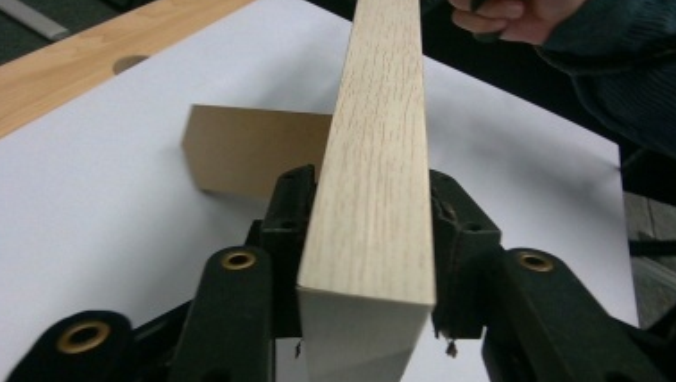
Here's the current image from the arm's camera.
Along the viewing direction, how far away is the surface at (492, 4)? It's 28.2 centimetres away.
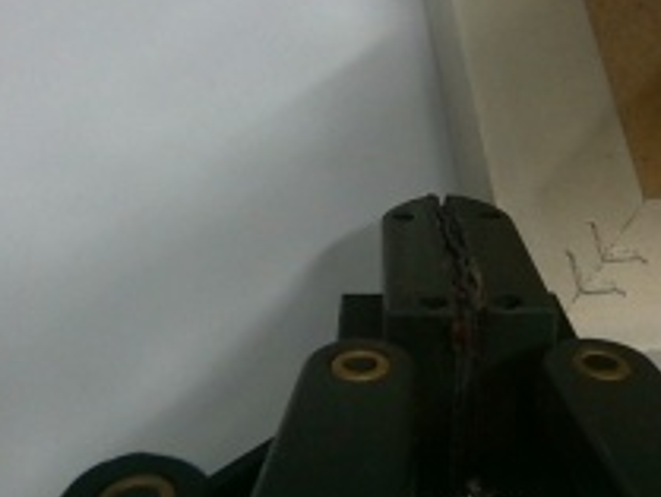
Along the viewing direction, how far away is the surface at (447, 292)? It's 8.6 centimetres away.
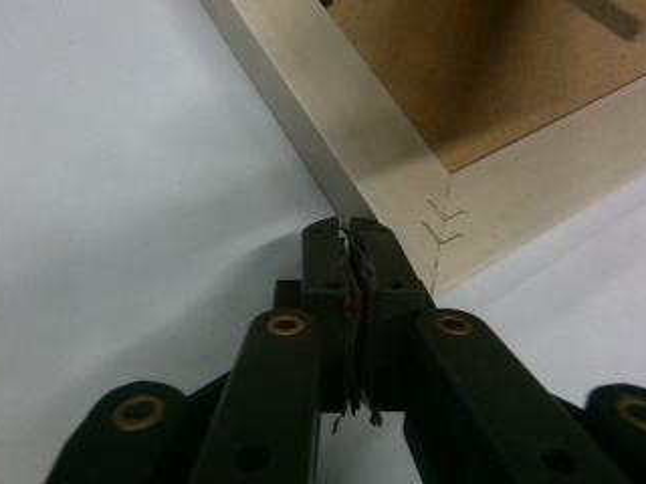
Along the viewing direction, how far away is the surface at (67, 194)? It's 12.7 centimetres away.
